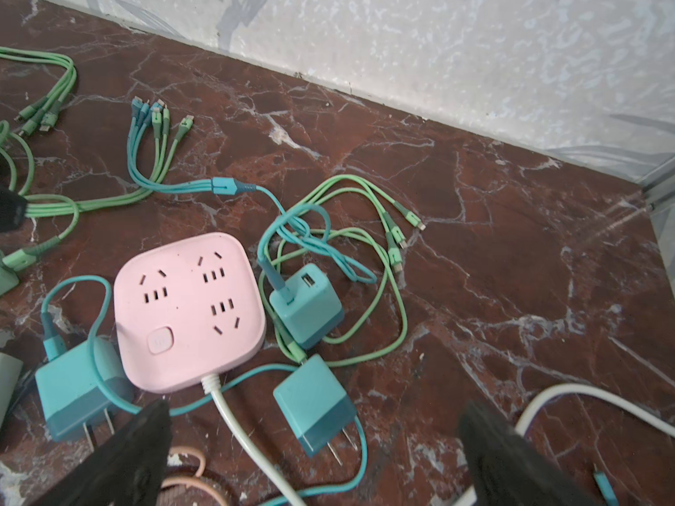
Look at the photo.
**Question:** What side-to-side motion aligns the claw with the plug at (311, 313) in centimeters?
**Answer:** Estimate: 0.2 centimeters to the right.

**Question:** The plug at (311, 313): still ahead of the fingertips after they advance 20 centimeters in the direction they face? (Y/N)
**Answer:** N

**Question:** Which way to the pink button at (161, 339) from the tool tip, left or right?
**Answer:** Left.

**Question:** Report the distance the pink button at (161, 339) lies ahead of the fingertips along the gripper's heading. I need it in centimeters.
**Answer:** 9.3 centimeters ahead.

